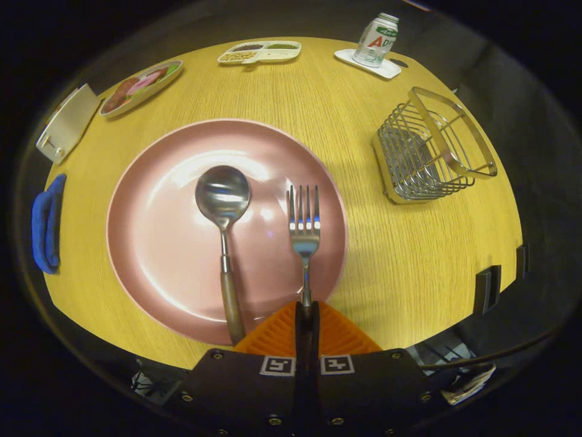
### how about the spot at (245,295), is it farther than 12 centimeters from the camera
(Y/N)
Y

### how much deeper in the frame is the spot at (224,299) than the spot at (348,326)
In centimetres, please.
4.2 centimeters

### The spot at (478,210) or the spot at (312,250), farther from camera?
the spot at (478,210)

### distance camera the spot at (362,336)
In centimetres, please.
8.1 centimeters

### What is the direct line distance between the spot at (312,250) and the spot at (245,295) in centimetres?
7.1 centimeters

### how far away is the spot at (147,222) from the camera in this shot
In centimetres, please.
15.7 centimeters

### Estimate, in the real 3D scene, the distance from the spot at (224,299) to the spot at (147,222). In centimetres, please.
11.3 centimeters

